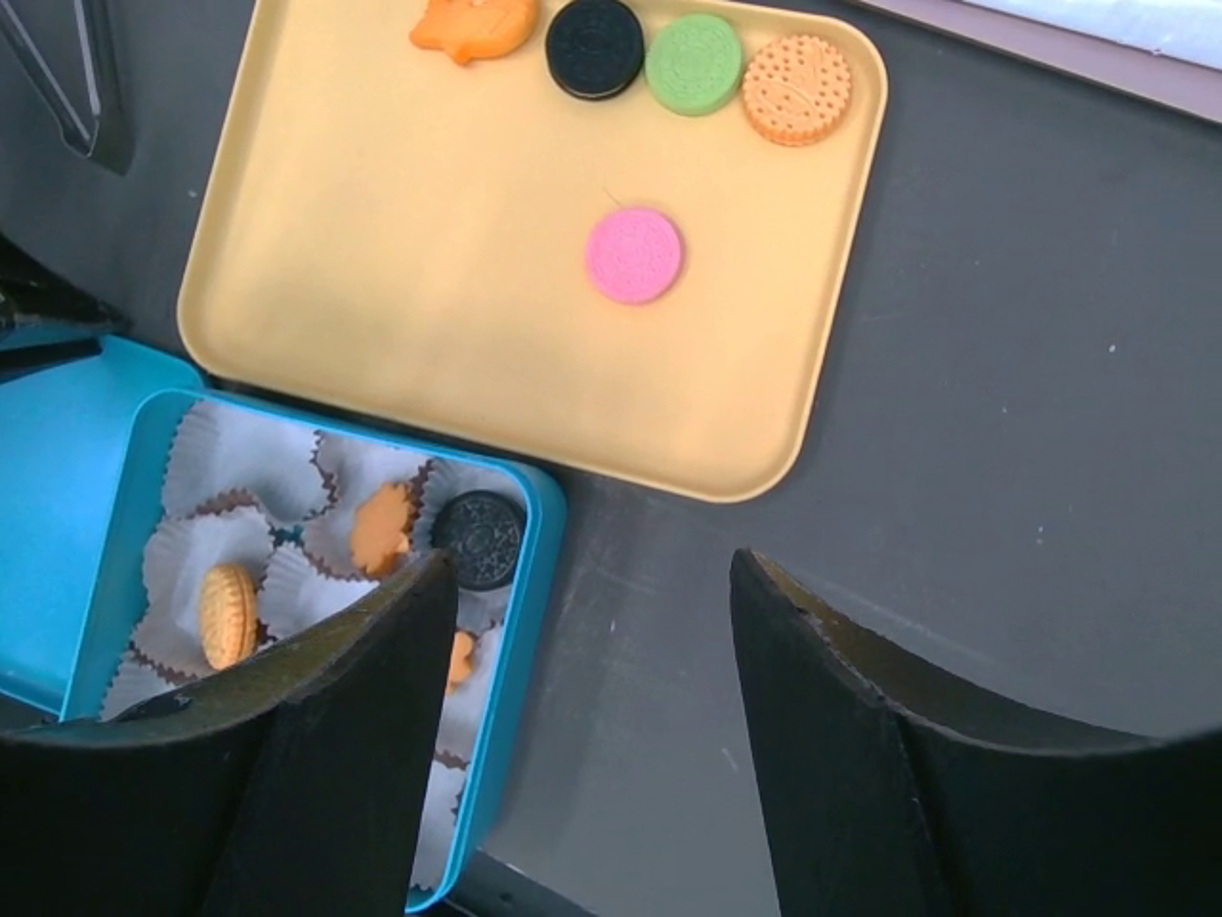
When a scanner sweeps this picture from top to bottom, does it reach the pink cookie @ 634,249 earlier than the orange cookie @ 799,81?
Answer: no
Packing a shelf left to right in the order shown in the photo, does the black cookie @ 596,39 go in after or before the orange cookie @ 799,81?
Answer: before
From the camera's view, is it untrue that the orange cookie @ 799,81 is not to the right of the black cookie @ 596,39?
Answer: yes
